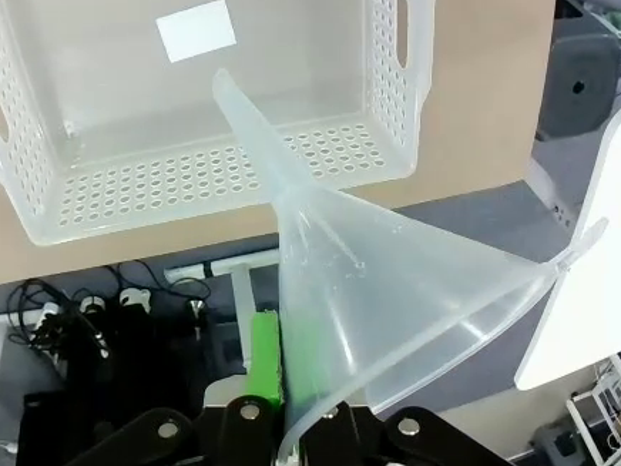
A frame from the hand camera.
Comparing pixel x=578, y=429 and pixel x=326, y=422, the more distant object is pixel x=578, y=429.
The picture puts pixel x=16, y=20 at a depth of 30 centimeters.
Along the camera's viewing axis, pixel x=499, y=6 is 39 centimeters out.
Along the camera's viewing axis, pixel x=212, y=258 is 178 centimeters out.
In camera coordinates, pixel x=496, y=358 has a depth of 273 centimeters.
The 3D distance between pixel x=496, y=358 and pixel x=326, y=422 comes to 291 centimeters.
